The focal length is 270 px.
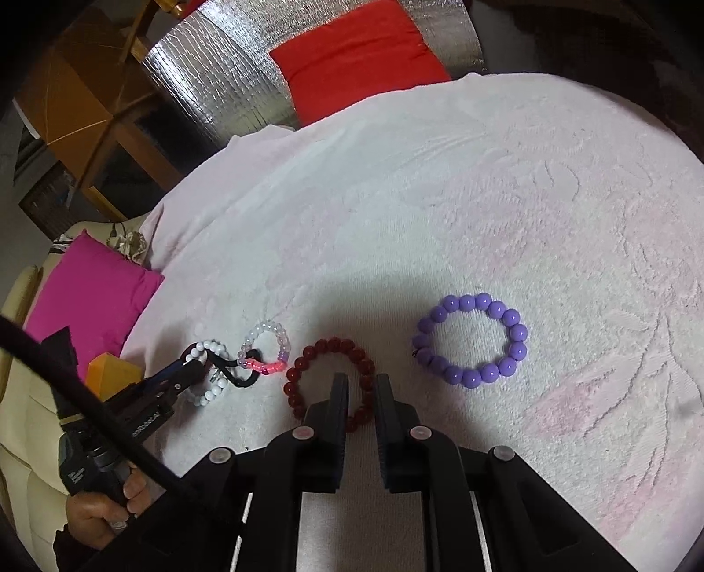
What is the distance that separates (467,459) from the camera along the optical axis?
7.1 centimetres

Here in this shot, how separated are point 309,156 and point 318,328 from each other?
0.330 m

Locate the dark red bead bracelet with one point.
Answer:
(330, 379)

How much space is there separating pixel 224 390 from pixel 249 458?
159 mm

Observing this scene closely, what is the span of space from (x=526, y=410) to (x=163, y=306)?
47.9 cm

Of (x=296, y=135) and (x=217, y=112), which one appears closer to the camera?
(x=296, y=135)

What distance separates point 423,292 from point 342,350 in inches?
2.40

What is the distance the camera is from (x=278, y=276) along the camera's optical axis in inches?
9.43

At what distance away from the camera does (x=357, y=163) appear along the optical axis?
28.7cm

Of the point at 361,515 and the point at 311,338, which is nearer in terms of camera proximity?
the point at 361,515

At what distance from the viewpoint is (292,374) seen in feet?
0.568

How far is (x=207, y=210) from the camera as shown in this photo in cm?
46.3

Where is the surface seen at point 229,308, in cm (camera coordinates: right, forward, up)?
(-13.0, 25.6, 0.2)

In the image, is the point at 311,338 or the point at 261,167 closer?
the point at 311,338

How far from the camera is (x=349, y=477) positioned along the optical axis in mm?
125

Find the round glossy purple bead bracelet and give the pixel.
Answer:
(471, 339)

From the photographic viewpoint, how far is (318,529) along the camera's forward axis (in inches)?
4.48

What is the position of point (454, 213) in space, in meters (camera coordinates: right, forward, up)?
(0.072, 0.182, 0.072)

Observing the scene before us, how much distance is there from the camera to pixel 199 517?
0.042 meters
